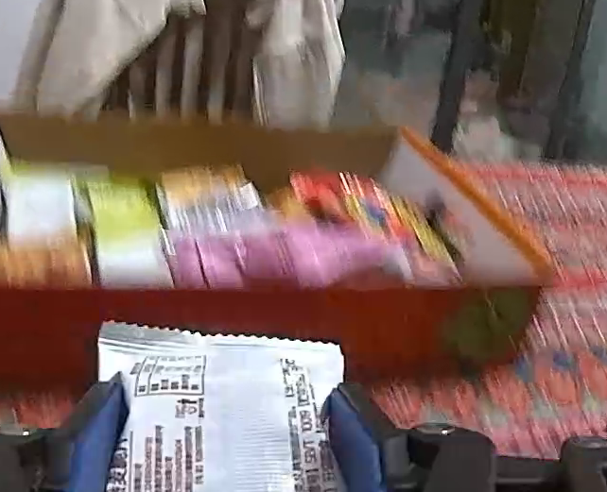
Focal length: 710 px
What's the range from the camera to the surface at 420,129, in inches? 91.8 inches
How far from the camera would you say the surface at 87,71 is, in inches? 45.3 inches
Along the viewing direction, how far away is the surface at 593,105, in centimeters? 244.9 centimeters
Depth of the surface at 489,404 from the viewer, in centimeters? 37.3 centimeters
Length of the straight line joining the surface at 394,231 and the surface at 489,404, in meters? 0.137 meters
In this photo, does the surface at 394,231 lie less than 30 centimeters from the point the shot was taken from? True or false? false
